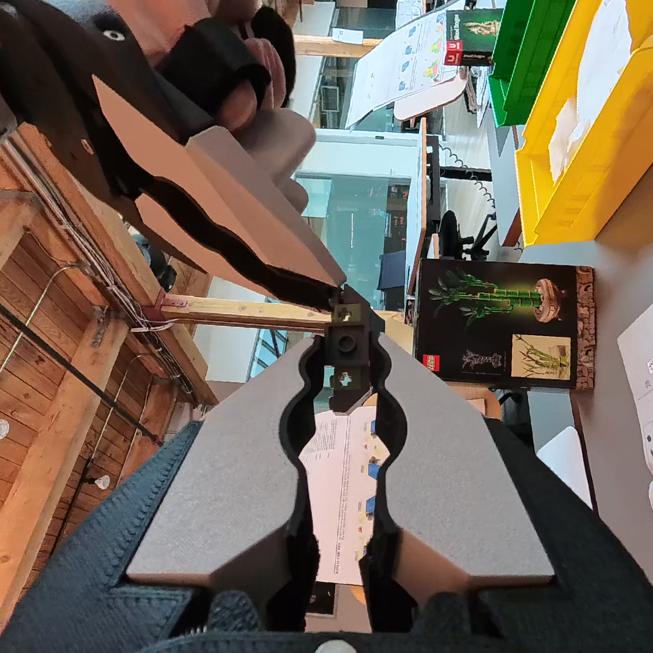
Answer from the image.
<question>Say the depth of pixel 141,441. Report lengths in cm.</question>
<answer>Pixel 141,441 sits about 444.2 cm away.</answer>
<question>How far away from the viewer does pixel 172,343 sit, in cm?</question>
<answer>The camera is 419.7 cm from pixel 172,343.</answer>
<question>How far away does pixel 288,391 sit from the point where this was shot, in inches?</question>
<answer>I'd say 4.1 in.</answer>
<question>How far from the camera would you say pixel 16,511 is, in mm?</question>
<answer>About 2843 mm from the camera.</answer>
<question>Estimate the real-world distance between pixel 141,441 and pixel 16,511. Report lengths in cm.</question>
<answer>About 160.7 cm apart.</answer>
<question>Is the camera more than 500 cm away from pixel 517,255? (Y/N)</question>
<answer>N</answer>
